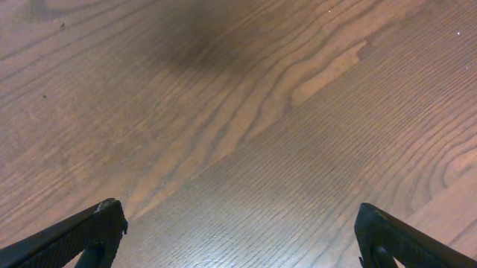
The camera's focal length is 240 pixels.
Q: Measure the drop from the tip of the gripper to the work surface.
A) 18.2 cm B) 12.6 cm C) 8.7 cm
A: A) 18.2 cm
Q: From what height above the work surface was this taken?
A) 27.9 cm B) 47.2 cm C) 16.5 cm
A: A) 27.9 cm
